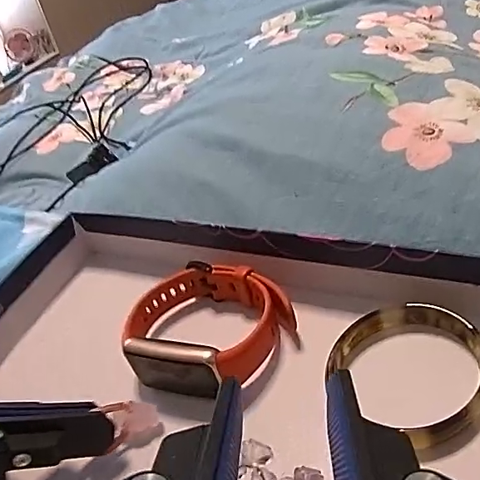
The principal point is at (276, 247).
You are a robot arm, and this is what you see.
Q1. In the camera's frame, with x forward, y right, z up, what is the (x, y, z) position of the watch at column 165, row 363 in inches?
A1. (7.4, -1.7, -1.5)

